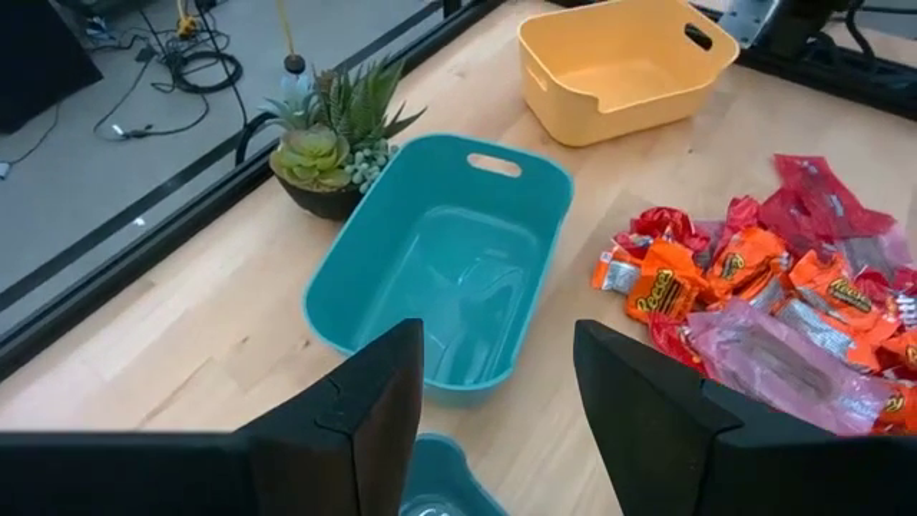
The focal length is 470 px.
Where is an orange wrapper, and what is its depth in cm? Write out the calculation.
Position in the image: (669, 284)
Opposite edges: (659, 311), (685, 248)
Apparent size = sqrt((685 - 659)^2 + (311 - 248)^2) = 68 px
Physical size: about 5.3 cm
Depth = focal length * physical size / apparent size = 470 * 5.3 / 68 = 36.6 cm
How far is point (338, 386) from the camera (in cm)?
7.1
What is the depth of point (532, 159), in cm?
37.5
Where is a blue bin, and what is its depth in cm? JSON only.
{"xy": [437, 258], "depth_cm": 40.9}
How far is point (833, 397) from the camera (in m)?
0.307
